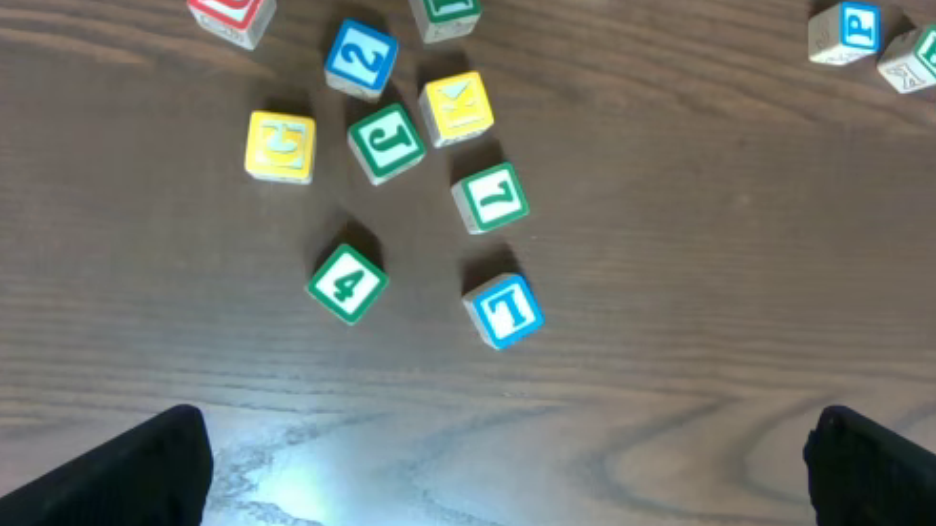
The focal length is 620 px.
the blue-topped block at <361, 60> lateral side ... Left.
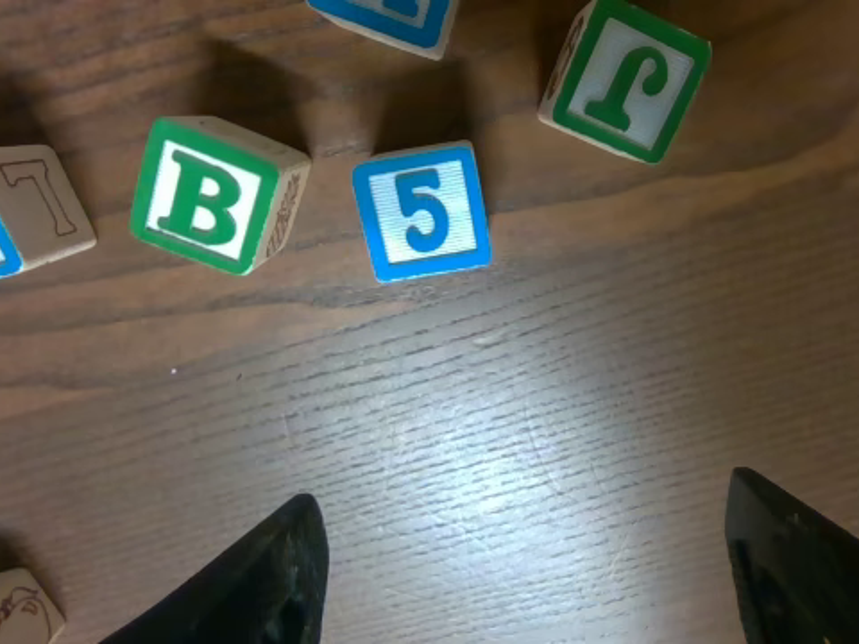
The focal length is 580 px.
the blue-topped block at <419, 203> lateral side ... Left.
